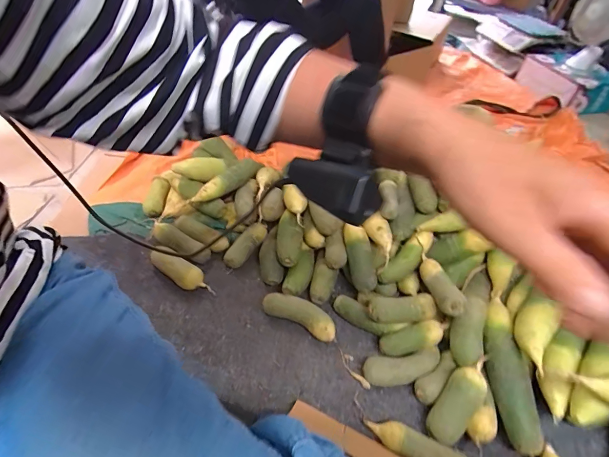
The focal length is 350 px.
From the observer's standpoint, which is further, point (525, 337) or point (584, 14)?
point (584, 14)

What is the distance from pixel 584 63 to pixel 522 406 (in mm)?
1818

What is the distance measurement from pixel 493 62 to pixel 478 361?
78.12 inches

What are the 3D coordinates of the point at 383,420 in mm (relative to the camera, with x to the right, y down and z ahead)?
(130, 315, 578)

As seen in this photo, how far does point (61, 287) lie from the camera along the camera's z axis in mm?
316

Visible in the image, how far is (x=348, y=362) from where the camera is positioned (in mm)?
666

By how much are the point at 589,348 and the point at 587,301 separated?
0.601 meters

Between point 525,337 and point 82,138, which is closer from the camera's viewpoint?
point 82,138

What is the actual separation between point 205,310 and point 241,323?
8.0cm

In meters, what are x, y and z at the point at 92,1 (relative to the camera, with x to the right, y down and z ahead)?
(-0.119, -0.128, 0.198)

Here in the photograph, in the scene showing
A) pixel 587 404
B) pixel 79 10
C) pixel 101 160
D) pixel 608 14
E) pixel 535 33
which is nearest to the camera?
pixel 79 10

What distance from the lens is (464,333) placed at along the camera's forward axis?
0.629m

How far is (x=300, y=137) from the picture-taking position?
0.878 ft

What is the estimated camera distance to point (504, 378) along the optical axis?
0.589m

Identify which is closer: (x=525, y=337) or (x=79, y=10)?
(x=79, y=10)

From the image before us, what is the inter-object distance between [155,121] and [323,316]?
1.653ft

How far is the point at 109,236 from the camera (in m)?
0.817

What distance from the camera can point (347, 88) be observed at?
8.51 inches

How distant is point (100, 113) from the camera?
0.255 metres

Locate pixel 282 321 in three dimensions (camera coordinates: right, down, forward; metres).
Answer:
(-0.045, 0.190, 0.713)

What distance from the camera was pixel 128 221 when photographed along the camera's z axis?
865mm

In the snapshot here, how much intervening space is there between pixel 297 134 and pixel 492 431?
582 mm

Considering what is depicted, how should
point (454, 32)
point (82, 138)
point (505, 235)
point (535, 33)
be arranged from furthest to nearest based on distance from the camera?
point (454, 32) → point (535, 33) → point (82, 138) → point (505, 235)
